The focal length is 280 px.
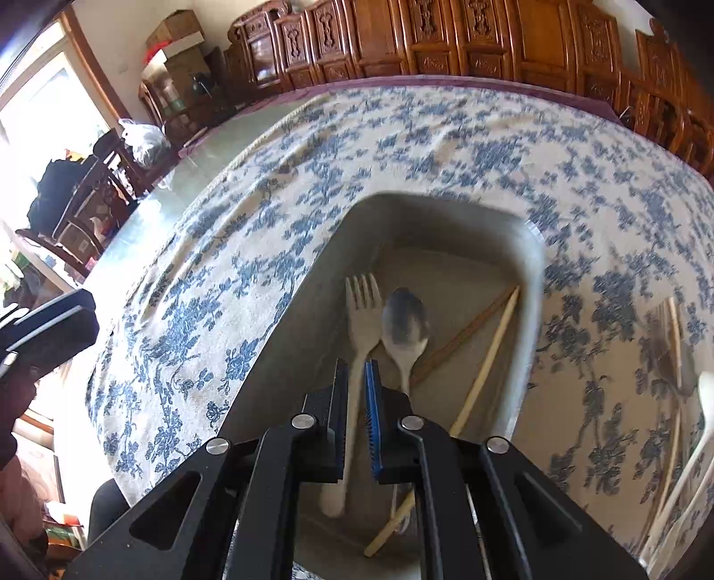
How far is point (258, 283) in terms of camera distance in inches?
9.29

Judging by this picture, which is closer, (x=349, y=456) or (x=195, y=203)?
(x=349, y=456)

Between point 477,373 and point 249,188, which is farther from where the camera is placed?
point 249,188

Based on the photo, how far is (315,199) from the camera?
0.282m

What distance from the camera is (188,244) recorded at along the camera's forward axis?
12.28 inches

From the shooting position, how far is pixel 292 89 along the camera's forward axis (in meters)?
1.152

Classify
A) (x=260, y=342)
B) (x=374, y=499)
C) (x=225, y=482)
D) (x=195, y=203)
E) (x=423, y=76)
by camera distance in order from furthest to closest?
(x=423, y=76)
(x=195, y=203)
(x=260, y=342)
(x=374, y=499)
(x=225, y=482)

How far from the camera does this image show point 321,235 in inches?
9.71

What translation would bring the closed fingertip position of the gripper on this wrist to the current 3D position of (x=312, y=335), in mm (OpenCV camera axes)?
(-27, -16, 37)

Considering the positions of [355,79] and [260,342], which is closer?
[260,342]

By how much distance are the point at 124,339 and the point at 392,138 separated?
44.2 centimetres

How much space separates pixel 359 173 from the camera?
0.939ft

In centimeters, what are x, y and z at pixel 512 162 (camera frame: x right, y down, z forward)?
(17.5, -15.4, 24.2)

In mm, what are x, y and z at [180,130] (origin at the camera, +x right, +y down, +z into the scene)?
(-1024, -1002, 1132)

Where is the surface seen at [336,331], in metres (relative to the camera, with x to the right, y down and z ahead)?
(-0.013, 0.021, 0.188)

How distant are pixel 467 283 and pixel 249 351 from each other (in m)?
0.171

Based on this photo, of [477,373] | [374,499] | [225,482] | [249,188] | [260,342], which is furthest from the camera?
[249,188]

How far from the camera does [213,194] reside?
37.5cm

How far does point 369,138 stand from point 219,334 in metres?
0.312

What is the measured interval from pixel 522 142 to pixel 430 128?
0.421 feet

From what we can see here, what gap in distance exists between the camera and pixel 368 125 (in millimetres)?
362

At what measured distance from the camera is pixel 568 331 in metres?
0.143

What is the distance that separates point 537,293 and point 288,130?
0.507 m

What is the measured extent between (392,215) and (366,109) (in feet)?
1.178

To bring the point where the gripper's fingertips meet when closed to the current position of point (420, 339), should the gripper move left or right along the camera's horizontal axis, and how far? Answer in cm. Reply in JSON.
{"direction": "right", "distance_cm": 3.7}

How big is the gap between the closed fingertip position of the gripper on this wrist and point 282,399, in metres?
0.054

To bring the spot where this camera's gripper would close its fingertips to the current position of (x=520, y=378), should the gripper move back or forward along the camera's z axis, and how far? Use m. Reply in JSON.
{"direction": "back", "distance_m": 0.032}
